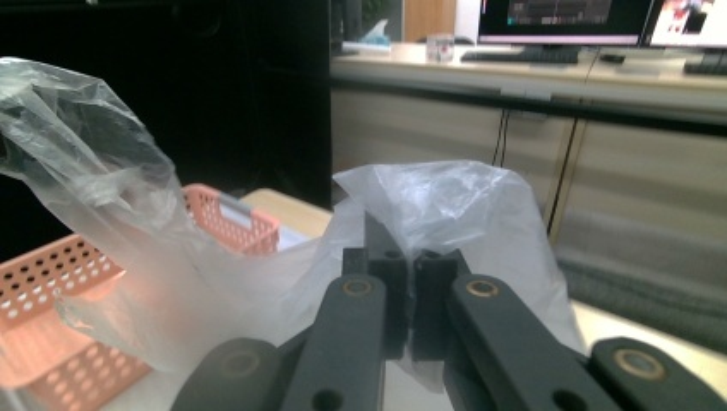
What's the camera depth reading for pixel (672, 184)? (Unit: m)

About 1.24 m

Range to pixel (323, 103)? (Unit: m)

About 1.42 m

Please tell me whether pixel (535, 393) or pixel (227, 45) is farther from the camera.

Pixel (227, 45)

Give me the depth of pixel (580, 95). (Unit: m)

About 1.24 m

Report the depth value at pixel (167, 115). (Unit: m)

About 1.36 m

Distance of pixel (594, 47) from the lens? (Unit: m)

About 1.49 m

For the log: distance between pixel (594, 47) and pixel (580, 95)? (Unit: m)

About 0.42 m

